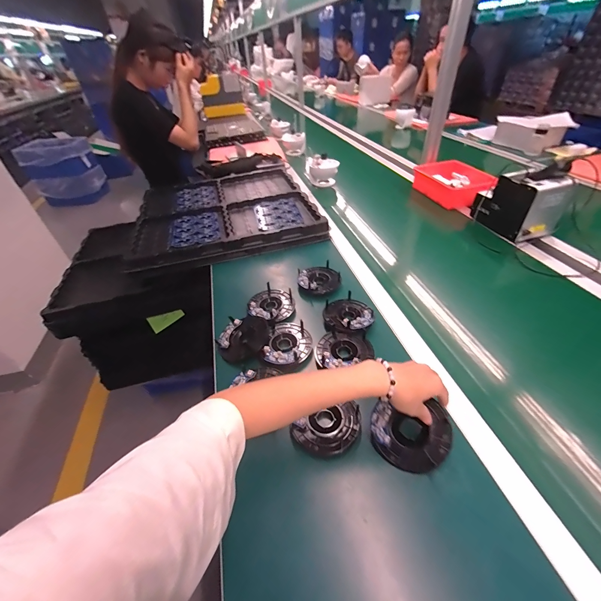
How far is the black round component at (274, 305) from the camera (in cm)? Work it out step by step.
Edges: (250, 298), (294, 312)
Real size ≈ 9.8 cm
Size in the image = √((294 - 250)² + (312 - 298)²) = 46 px
Focal length ≈ 290 px
Depth = focal length × real size / size in the image = 290 × 9.8 / 46 = 61.8 cm
